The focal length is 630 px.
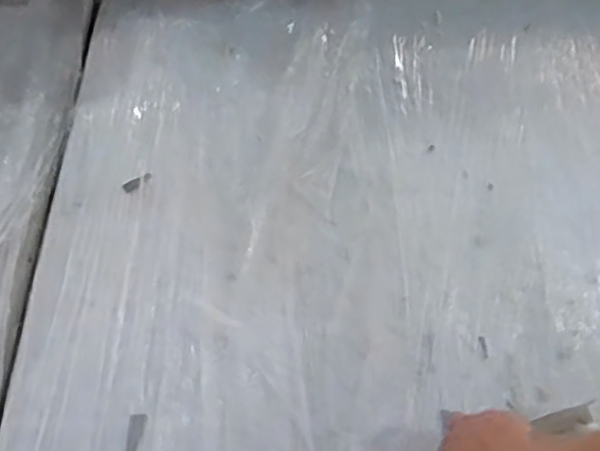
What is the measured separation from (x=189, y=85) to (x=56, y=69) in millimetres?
243

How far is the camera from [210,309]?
34.71 inches

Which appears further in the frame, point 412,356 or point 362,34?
point 362,34

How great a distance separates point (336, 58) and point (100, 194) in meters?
0.45

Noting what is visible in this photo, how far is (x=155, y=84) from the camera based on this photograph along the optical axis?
1.12 meters

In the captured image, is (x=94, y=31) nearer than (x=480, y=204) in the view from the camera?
No

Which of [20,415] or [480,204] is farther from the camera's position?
[480,204]

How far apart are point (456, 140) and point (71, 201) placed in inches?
24.29

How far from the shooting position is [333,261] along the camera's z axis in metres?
0.92

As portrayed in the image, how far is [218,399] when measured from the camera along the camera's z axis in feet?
2.71

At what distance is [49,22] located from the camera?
122.6 centimetres

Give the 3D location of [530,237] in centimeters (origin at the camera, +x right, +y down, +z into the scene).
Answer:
(33.9, 1.7, 90.7)

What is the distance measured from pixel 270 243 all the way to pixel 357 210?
5.51 inches

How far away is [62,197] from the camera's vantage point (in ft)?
3.39

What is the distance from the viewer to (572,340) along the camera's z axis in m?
0.81

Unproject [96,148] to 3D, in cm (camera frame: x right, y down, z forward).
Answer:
(-33.0, -12.4, 106.8)

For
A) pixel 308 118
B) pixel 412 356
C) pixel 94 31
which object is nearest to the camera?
pixel 412 356

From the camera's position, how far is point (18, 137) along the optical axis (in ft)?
3.52

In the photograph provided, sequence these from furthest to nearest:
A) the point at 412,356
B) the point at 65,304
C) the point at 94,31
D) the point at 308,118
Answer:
the point at 94,31, the point at 308,118, the point at 65,304, the point at 412,356

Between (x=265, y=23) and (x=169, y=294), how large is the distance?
1.795 ft

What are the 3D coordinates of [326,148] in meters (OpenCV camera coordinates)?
(0.043, -0.121, 1.012)

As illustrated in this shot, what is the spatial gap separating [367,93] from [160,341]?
20.67 inches

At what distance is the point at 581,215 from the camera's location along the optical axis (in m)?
0.91
